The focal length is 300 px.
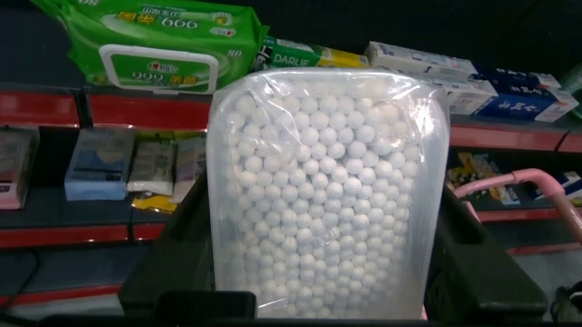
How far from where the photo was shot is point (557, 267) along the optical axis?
1461mm

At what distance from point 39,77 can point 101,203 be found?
40.5 centimetres

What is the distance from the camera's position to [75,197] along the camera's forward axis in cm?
65.9

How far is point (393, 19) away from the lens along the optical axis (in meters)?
0.631

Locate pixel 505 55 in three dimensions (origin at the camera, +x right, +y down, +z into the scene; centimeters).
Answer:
(57.1, -28.2, 77.0)

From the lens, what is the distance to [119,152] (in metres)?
0.711

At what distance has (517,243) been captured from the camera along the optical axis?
4.358ft

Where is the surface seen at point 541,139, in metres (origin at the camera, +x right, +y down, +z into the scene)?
(0.506, -0.049, 0.585)

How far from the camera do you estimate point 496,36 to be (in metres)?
0.719

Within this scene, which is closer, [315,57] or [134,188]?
[315,57]

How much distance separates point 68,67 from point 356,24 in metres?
0.510

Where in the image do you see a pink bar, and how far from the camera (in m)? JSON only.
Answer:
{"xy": [546, 185], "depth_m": 0.571}

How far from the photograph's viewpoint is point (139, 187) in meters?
0.685

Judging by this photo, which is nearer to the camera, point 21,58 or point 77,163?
point 21,58

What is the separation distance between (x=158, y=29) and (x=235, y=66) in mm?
84

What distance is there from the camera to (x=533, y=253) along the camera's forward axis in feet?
4.718

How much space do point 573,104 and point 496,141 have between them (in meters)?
0.176

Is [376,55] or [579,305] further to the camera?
[579,305]
